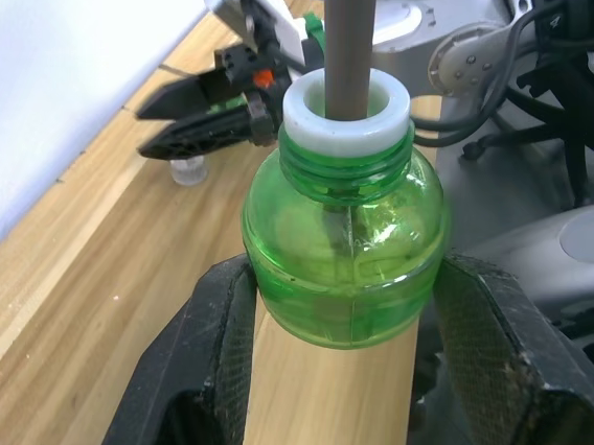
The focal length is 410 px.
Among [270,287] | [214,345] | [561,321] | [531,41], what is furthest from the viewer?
[561,321]

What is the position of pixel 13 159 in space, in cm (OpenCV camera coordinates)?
(-19.9, -4.4, 29.3)

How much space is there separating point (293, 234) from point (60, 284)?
0.806 feet

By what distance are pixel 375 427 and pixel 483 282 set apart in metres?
0.180

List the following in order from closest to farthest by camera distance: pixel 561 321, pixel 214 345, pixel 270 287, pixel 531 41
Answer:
pixel 214 345 → pixel 270 287 → pixel 531 41 → pixel 561 321

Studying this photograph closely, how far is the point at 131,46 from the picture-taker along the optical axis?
391 millimetres

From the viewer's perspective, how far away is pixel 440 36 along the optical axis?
241 mm

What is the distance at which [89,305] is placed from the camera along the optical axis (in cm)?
25.9

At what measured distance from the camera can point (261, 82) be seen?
24.2cm

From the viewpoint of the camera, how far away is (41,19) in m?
0.289

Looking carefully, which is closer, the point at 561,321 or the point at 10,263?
the point at 10,263

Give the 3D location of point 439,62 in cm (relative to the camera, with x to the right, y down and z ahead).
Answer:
(8.8, -9.9, 25.1)

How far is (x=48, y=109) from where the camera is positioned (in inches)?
12.34

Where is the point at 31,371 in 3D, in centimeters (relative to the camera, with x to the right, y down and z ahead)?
(-14.8, 8.3, 23.1)

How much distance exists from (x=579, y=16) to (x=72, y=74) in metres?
0.354

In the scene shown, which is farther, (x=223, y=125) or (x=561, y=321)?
(x=561, y=321)

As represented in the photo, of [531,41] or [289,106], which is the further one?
[531,41]

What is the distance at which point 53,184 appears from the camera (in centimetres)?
33.2

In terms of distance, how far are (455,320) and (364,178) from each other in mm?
36

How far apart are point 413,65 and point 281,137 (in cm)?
21.2

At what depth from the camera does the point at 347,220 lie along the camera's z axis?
0.246ft

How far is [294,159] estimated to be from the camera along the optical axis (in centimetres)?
7.3

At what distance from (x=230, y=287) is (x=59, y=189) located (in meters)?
0.297
